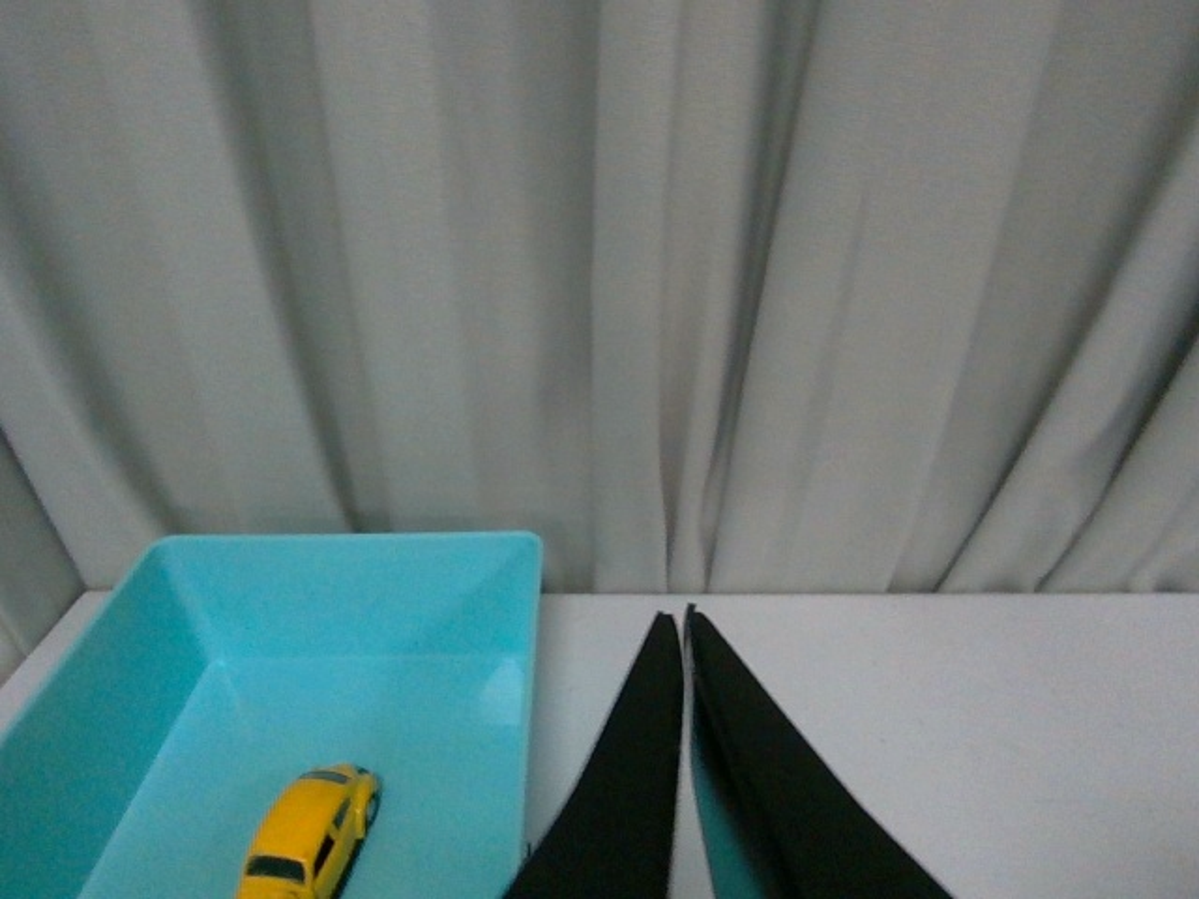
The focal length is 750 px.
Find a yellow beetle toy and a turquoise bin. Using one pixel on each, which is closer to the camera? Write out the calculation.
Yellow beetle toy: pixel (313, 836), depth ≈ 35.7 cm
Turquoise bin: pixel (227, 695), depth ≈ 48.2 cm
Comparison: 35.7 < 48.2
Closer to the camera: yellow beetle toy
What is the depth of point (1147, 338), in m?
0.432
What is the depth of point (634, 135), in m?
0.360
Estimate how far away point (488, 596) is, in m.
0.480
